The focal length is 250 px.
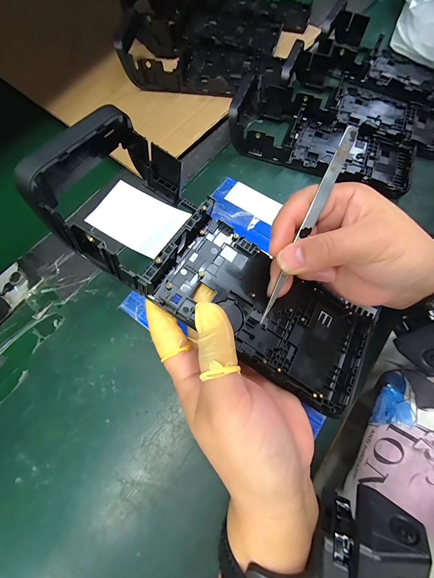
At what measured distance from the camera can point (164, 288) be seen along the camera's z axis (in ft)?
0.505

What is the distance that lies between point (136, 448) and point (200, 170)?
294 millimetres

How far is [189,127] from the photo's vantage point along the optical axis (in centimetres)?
30.9

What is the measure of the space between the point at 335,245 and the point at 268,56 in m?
0.355

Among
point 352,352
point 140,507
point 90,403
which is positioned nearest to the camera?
point 352,352

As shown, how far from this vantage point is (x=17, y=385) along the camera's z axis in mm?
221

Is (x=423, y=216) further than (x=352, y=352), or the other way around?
(x=423, y=216)

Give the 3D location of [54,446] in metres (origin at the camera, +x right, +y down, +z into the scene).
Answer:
(-0.135, 0.132, 0.207)

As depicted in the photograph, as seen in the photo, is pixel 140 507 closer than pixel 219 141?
Yes

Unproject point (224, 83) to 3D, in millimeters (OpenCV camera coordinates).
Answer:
(10, -267, 323)

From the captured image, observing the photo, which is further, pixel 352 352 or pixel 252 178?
pixel 252 178

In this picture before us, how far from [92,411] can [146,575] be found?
4.75 inches

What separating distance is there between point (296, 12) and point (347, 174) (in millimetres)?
326

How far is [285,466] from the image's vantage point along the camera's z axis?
4.34 inches

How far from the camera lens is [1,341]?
0.235m

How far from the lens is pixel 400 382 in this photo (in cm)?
20.7

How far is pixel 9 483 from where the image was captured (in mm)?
199

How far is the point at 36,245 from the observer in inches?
10.57

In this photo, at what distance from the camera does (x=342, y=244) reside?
0.134 meters

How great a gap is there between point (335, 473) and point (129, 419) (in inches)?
8.51

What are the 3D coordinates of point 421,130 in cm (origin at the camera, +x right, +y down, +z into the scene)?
(26.2, -20.3, 31.8)

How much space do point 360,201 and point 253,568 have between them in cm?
19.8

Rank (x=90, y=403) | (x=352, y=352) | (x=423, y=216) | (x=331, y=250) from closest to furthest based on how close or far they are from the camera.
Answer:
(x=331, y=250)
(x=352, y=352)
(x=90, y=403)
(x=423, y=216)
